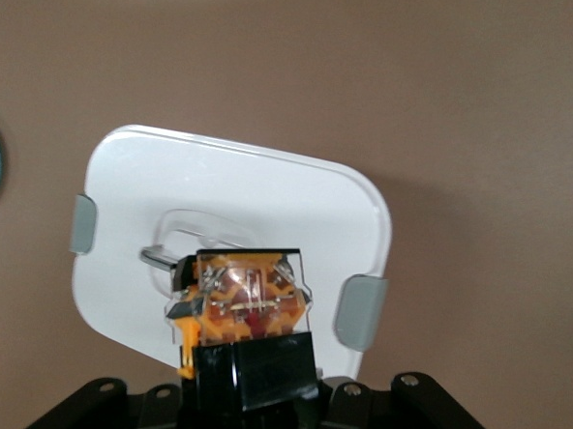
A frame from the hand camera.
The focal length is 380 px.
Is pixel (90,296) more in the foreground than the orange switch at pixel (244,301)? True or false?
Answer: false
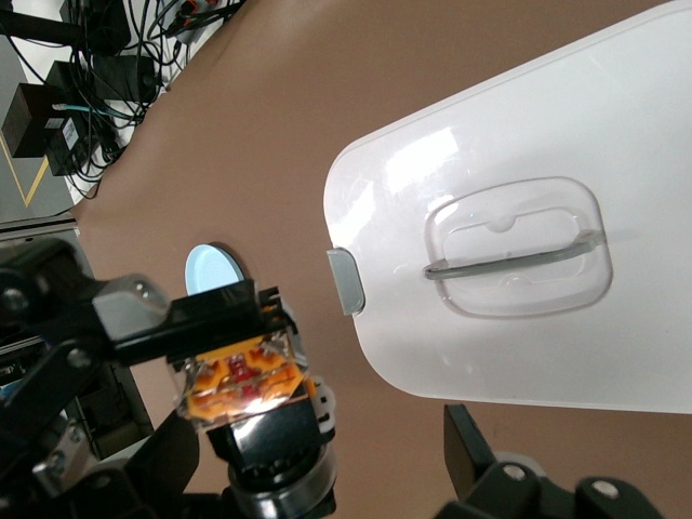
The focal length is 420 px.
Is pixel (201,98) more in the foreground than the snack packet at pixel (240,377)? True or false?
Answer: false
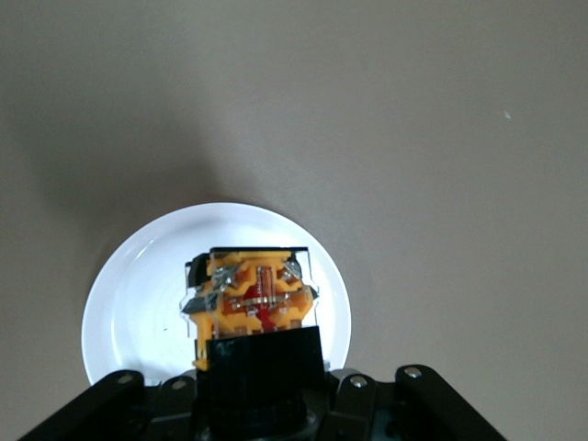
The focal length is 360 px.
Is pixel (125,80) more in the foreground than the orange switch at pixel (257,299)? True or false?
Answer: false
